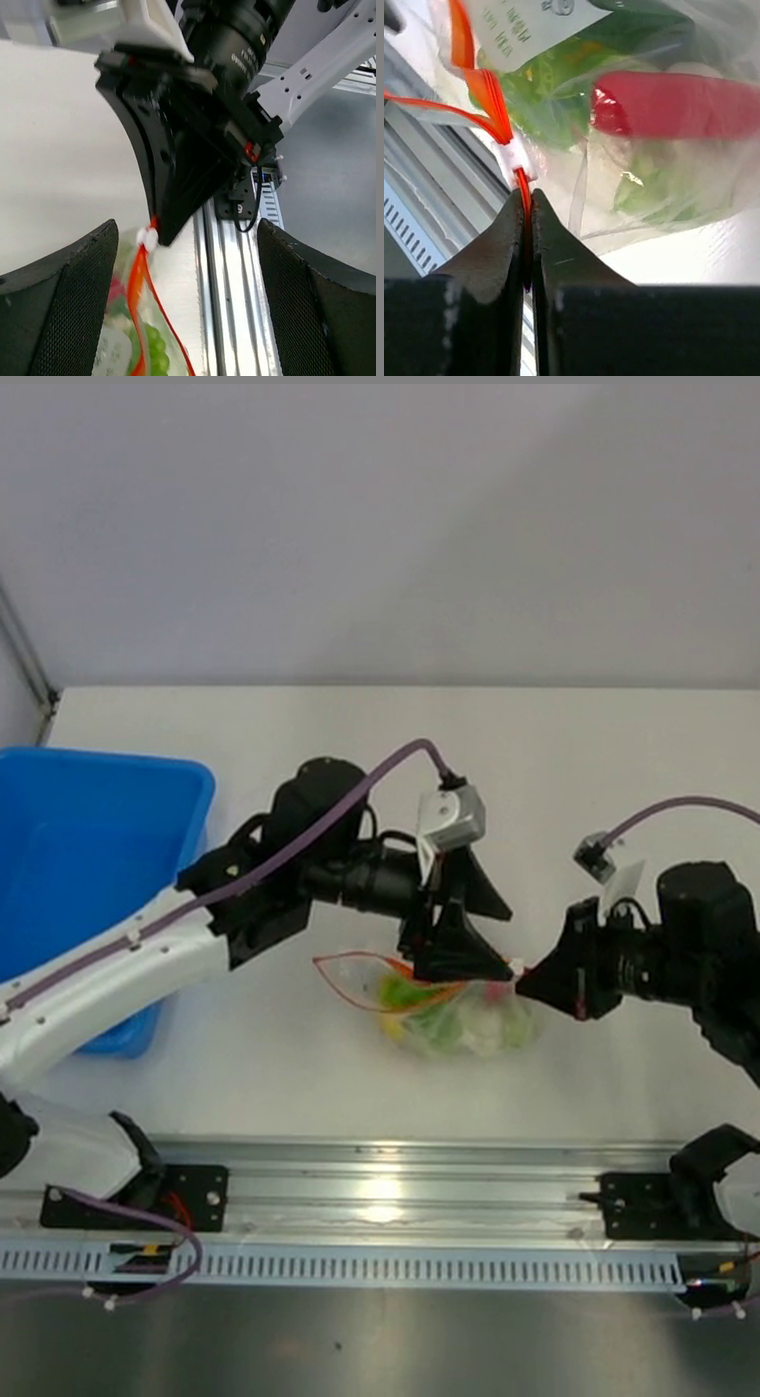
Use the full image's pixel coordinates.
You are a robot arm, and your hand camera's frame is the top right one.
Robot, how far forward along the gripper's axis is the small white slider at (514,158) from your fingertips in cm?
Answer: 1.7 centimeters
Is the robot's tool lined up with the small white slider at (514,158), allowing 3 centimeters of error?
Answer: yes
